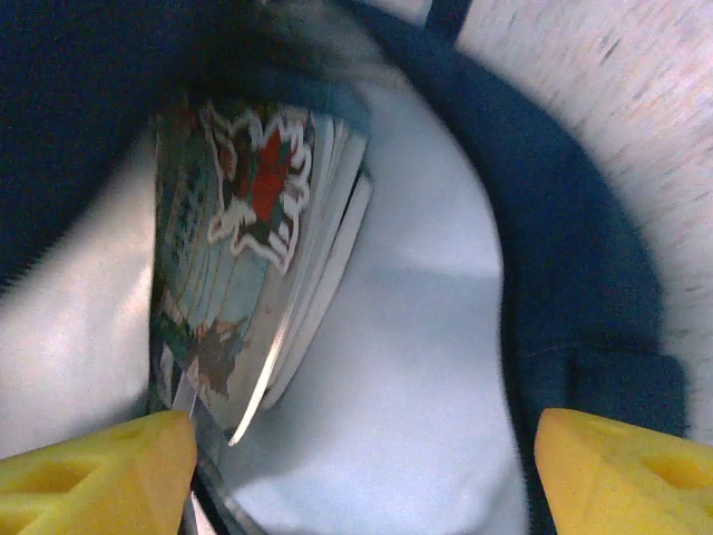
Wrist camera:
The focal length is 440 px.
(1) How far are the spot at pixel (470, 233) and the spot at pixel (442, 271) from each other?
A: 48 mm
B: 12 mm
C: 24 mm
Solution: C
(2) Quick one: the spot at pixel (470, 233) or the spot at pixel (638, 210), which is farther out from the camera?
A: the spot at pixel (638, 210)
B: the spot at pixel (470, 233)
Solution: B
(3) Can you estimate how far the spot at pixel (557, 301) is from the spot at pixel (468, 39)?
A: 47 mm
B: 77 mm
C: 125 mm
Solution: C
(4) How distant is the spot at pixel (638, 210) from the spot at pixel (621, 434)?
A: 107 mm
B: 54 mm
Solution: A
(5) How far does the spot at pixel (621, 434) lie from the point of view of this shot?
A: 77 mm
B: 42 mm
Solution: A
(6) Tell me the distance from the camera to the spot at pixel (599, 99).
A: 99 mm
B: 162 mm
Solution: B
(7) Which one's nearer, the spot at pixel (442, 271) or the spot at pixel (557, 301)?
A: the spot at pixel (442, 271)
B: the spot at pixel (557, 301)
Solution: B
